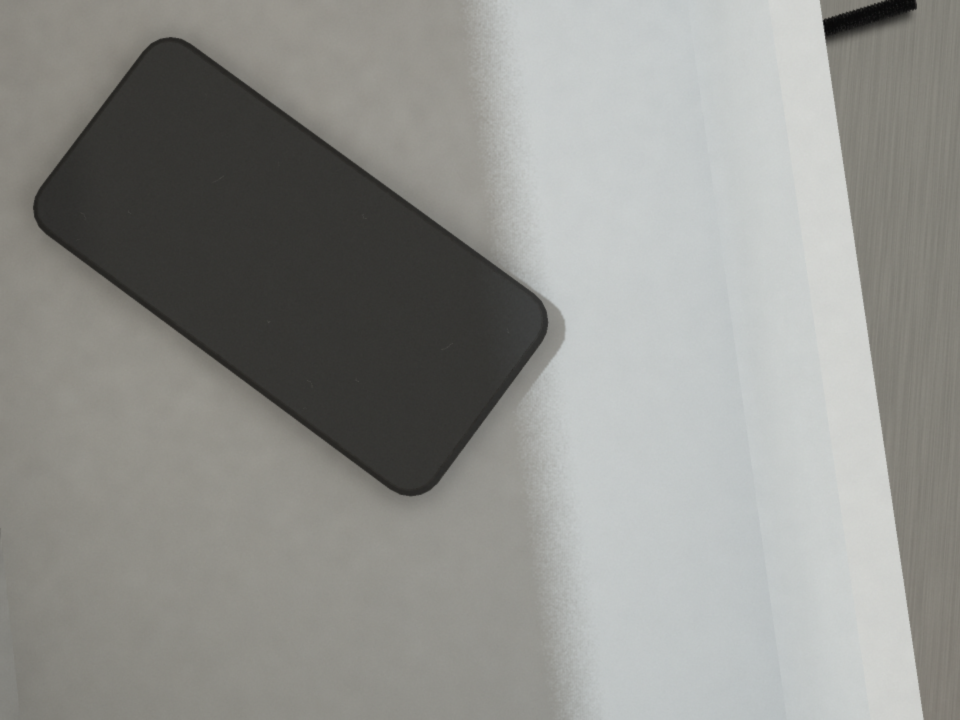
Q1. Estimate how far from the lens the phone at [291, 266] is.
[1] 15.0 inches
[2] 28.6 inches
A1. 2

Q2. How far away does point [891, 434] sit from the point where this was shot?
[1] 28.5 inches
[2] 16.9 inches
[3] 81.2 inches
[4] 48.1 inches
A2. 1

Q3. quick check: point [762, 18] or point [6, 479] closer to cam?
[1] point [6, 479]
[2] point [762, 18]
A3. 2

